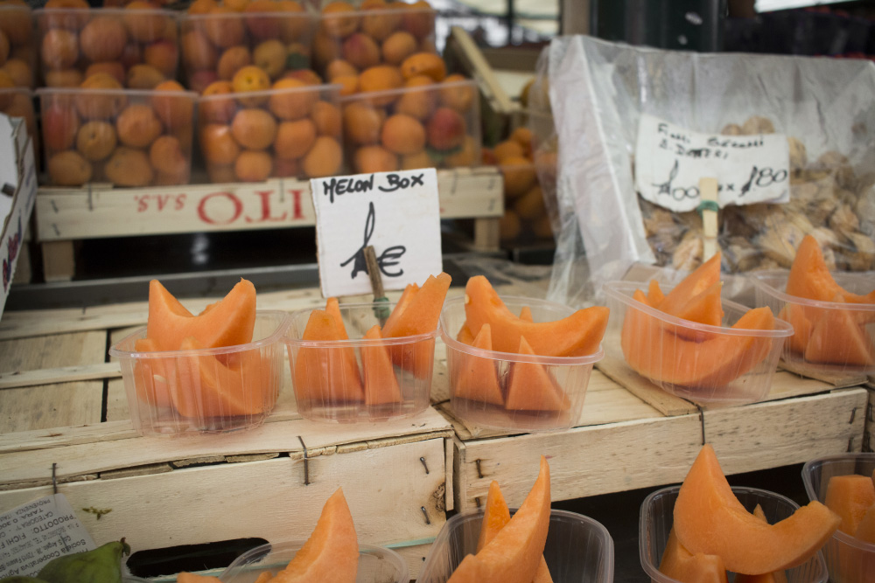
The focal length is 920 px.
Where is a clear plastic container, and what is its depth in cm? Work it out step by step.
Position in the image: (693, 350)
Endpoints: (609, 323), (772, 374)
Apparent span = √((772 - 609)² + (374 - 323)²) = 171 px
Physical span ≈ 13.4 cm
Distance from the camera = focal length · physical span / apparent span = 920 · 13.4 / 171 = 72.1 cm
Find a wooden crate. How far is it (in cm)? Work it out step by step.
Position in the image: (227, 211)
Endpoints: (38, 222), (500, 194)
Apparent span = √((500 - 38)² + (222 - 194)²) = 463 px
Physical span ≈ 49.9 cm
Distance from the camera = focal length · physical span / apparent span = 920 · 49.9 / 463 = 99.2 cm
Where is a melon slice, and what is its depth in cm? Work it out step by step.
Position in the image: (741, 527)
Endpoints: (676, 501), (816, 550)
Apparent span = √((816 - 676)² + (550 - 501)²) = 148 px
Physical span ≈ 10.0 cm
Distance from the camera = focal length · physical span / apparent span = 920 · 10.0 / 148 = 62.2 cm
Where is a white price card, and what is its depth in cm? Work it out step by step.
Position in the image: (709, 159)
Endpoints: (635, 159), (789, 173)
Apparent span = √((789 - 635)² + (173 - 159)²) = 155 px
Physical span ≈ 16.2 cm
Distance from the camera = focal length · physical span / apparent span = 920 · 16.2 / 155 = 96.2 cm
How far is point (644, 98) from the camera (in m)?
1.012
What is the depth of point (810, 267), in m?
0.768
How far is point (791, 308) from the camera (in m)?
0.769
